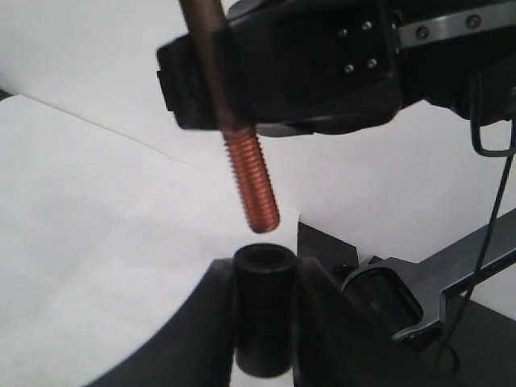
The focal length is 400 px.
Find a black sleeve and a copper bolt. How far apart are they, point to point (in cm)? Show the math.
Black sleeve: at (264, 323), depth: about 10.4 cm
Copper bolt: at (246, 172), depth: about 12.3 cm
Offset in the image plane: about 4.0 cm
Depth offset = 12.3 - 10.4 = 1.9 cm
Straight-line distance = sqrt(offset in the image plane^2 + depth offset^2) = sqrt(4.0^2 + 1.9^2) = 4.4 cm
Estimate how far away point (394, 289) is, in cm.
42.7
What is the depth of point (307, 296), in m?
0.092
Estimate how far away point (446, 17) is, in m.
0.142
